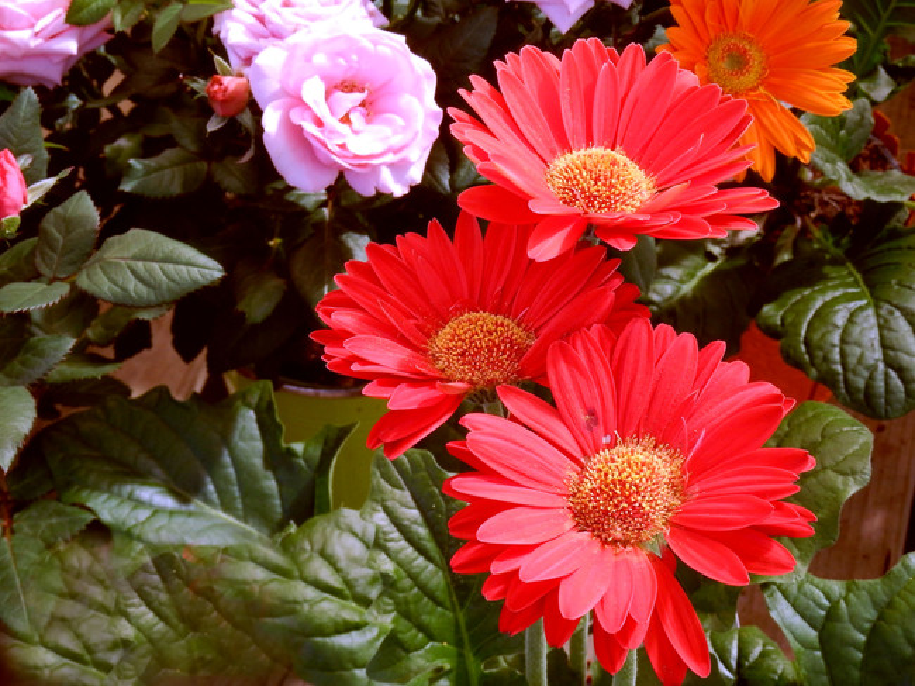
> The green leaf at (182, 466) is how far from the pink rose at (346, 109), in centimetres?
Straight-line distance, the pink rose at (346, 109) to the green leaf at (182, 466): 12.6 cm.
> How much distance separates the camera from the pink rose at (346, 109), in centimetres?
The depth of the pink rose at (346, 109) is 44.8 cm.
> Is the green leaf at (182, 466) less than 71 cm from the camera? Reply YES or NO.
YES
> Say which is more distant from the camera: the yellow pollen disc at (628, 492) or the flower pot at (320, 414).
Of the two, the yellow pollen disc at (628, 492) and the flower pot at (320, 414), the farther is the flower pot.
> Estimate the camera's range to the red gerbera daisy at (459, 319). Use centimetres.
Along the camera's viewing axis, the red gerbera daisy at (459, 319) is 36.1 cm out.
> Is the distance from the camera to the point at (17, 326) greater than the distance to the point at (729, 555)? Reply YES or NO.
YES
